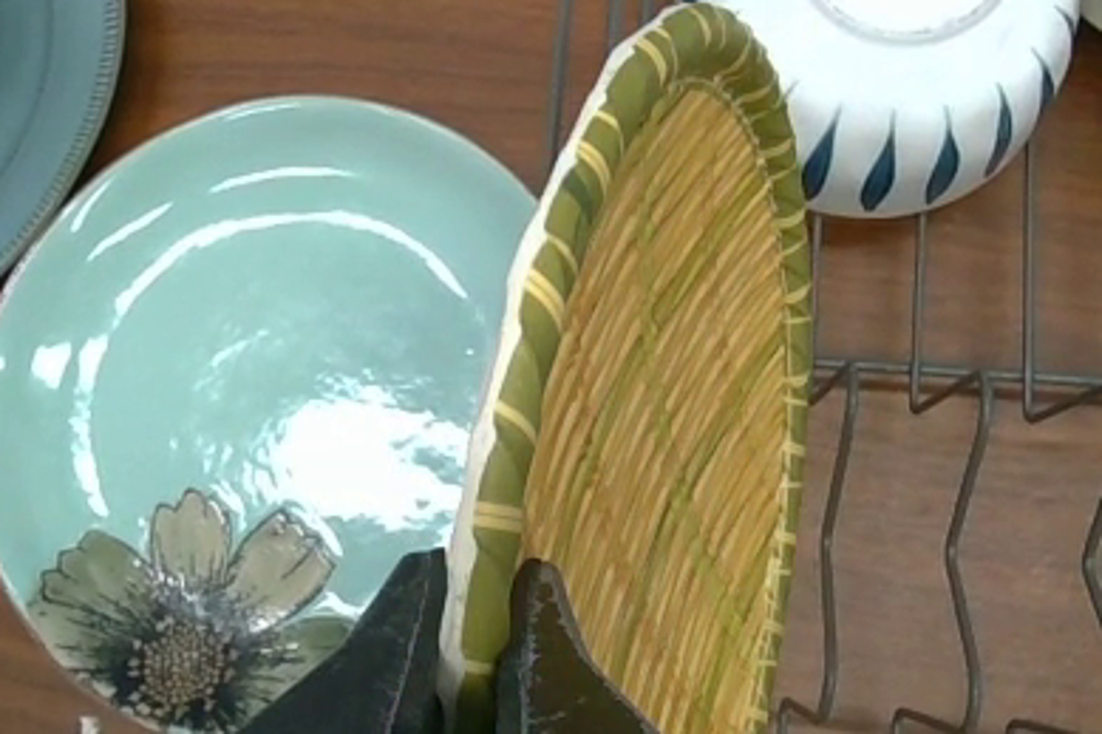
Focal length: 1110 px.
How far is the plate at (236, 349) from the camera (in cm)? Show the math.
True size ≈ 19.1 cm
Edge pixels: (145, 719), (304, 96)
Apparent size = √((304 - 145)² + (719 - 96)²) = 643 px
Depth = focal length × true size / apparent size = 1110 × 19.1 / 643 = 33.0 cm
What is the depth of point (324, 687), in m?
0.099
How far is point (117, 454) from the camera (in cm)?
34.3
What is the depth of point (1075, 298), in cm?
33.1
